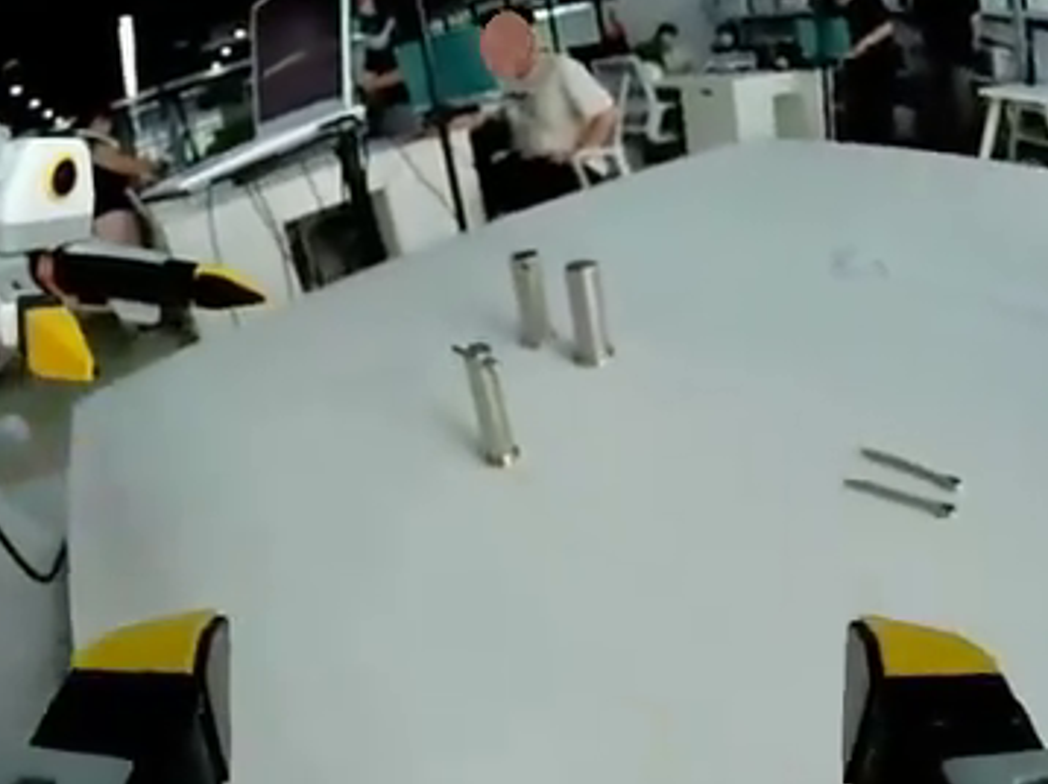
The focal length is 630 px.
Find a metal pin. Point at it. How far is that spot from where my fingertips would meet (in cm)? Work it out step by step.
Where the fingertips would meet: at (522, 639), depth ≈ 12.5 cm
Metal pin: at (581, 279), depth ≈ 36.2 cm
Ahead = object depth - fingertip depth = 36.2 - 12.5 = 23.7 cm
Right of the fingertips ≈ 4.1 cm
Down from the fingertips ≈ -10.6 cm
Straight-line distance = sqrt(ahead^2 + right^2 + down^2) = sqrt(23.7^2 + 4.1^2 + (-10.6)^2) = 26.3 cm
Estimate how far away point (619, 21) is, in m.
5.598
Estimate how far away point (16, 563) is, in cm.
25.9
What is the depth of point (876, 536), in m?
0.207
